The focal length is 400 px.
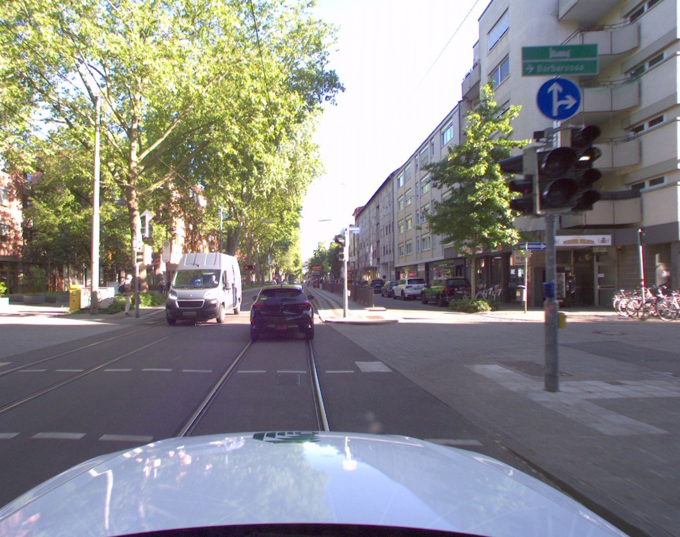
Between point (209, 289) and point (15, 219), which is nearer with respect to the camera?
point (209, 289)

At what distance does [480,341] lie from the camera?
33.8ft

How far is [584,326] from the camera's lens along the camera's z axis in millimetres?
13612

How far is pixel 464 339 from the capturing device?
10.6m

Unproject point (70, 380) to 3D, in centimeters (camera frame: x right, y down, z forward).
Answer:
(-428, 175, 578)

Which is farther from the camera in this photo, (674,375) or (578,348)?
(578,348)

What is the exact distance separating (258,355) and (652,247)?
20.3 meters

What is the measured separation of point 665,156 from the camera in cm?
1995

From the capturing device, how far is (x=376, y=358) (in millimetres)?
8012

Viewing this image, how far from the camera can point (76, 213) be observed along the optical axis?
3720 centimetres

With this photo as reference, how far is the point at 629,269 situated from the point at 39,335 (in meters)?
25.2

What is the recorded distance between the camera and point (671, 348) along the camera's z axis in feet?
31.5

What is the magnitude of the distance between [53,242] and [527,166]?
39252 millimetres

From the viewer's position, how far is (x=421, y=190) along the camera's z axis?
43.1m

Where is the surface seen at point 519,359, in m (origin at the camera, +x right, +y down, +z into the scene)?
(3.24, 1.69, 8.07)

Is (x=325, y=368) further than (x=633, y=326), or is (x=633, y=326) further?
(x=633, y=326)

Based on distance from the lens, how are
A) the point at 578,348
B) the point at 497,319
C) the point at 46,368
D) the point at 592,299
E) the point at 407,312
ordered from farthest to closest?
the point at 592,299, the point at 407,312, the point at 497,319, the point at 578,348, the point at 46,368

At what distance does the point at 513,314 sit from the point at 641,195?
29.5 ft

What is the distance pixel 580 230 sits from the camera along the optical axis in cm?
2116

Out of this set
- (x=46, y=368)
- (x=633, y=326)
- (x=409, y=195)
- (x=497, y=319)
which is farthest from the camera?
(x=409, y=195)

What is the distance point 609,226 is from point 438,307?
9390 mm

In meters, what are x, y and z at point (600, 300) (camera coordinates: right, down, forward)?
(12.57, 1.62, 22.14)

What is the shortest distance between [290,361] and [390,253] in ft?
164
